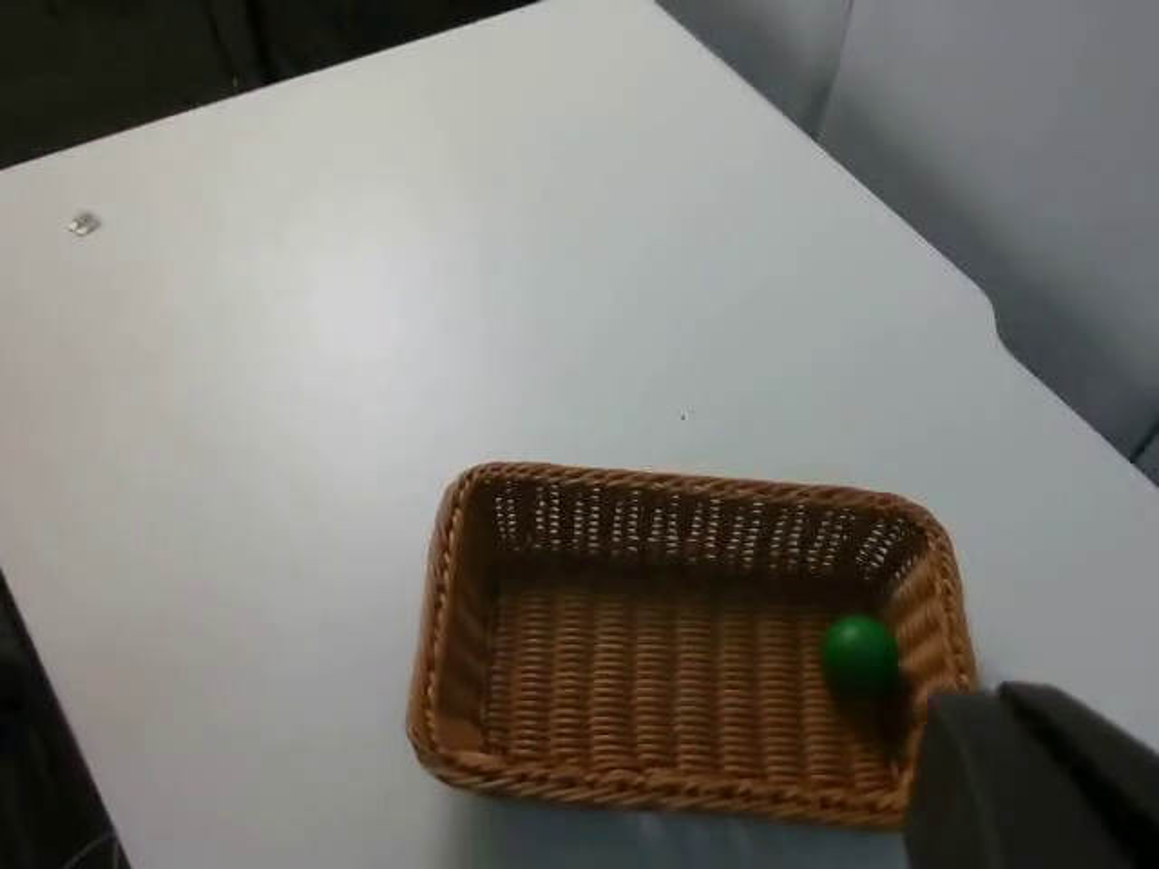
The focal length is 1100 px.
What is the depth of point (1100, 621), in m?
0.690
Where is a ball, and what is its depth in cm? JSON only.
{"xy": [861, 654], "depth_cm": 62.2}
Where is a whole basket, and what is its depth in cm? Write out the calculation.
Pixel: (634, 777)
Edge pixels: (422, 621), (974, 668)
Span in the image = sqrt((974 - 422)^2 + (668 - 621)^2) = 554 px
Real span ≈ 29.1 cm
Depth = focal length * real span / span in the image = 1100 * 29.1 / 554 = 57.8 cm
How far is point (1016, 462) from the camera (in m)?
0.755
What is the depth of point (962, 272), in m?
0.922
